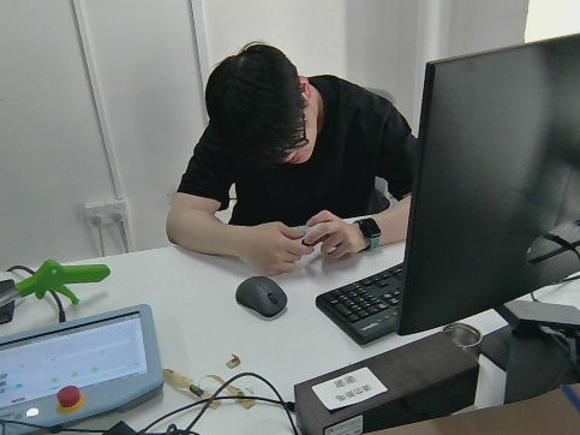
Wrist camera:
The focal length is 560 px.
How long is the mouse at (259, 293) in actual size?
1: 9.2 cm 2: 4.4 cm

1

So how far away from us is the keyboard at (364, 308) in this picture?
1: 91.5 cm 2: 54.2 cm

1

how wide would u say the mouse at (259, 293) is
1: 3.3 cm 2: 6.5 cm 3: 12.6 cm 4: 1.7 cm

2

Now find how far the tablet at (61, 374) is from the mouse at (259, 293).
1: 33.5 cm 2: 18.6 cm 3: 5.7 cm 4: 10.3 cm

1

